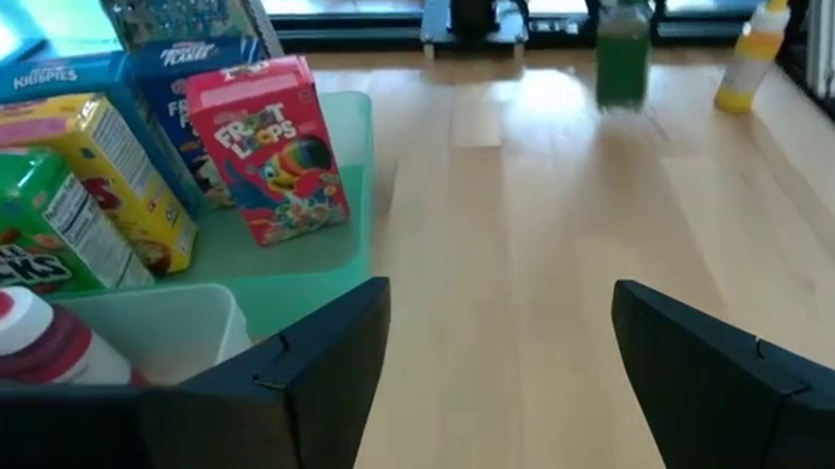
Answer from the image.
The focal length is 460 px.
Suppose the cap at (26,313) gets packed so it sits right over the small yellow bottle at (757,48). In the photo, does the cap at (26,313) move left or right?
right
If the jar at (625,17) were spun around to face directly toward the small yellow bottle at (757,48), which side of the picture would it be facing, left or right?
right
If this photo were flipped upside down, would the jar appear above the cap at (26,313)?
no
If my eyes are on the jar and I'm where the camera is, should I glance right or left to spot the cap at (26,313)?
left
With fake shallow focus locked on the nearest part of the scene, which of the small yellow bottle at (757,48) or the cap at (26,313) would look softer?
the small yellow bottle
